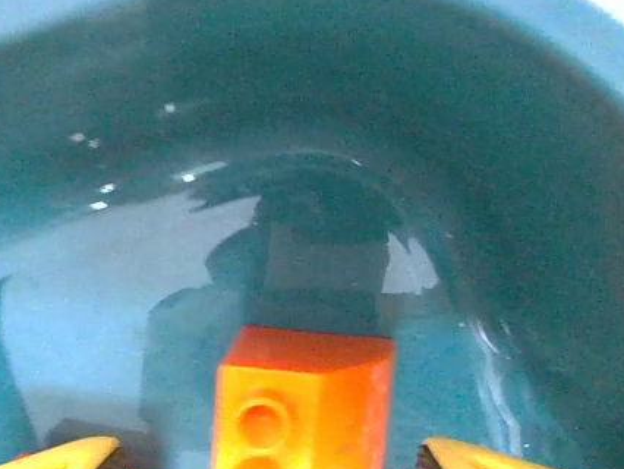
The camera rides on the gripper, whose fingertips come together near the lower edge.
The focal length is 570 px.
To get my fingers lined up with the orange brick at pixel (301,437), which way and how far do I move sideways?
right: 0.2in

